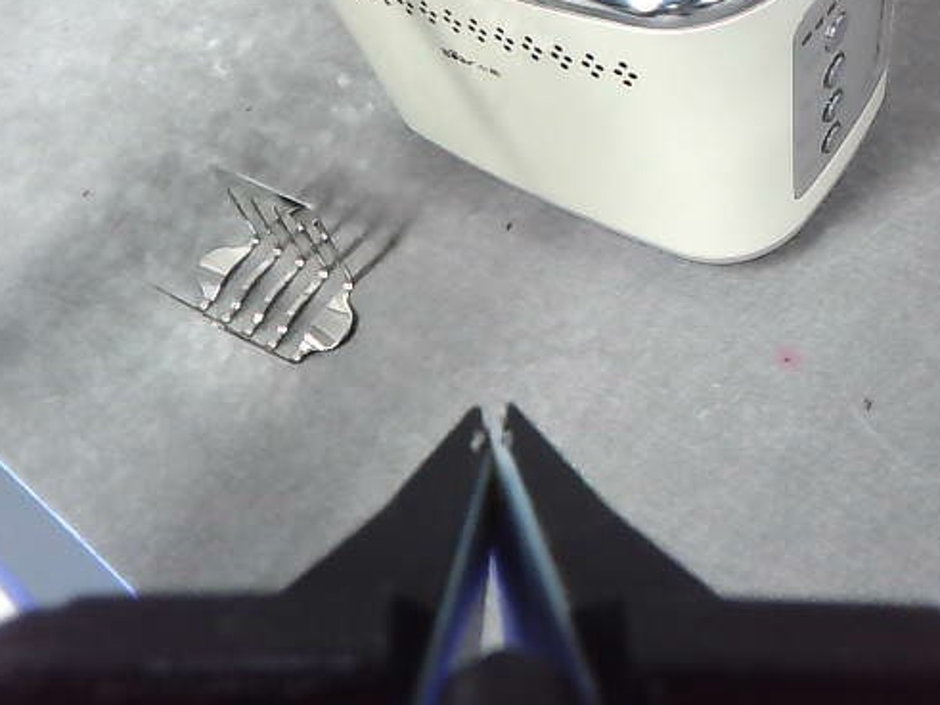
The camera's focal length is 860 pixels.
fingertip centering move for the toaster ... Right by 5.9 centimetres, up by 2.6 centimetres
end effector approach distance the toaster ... 19.6 centimetres
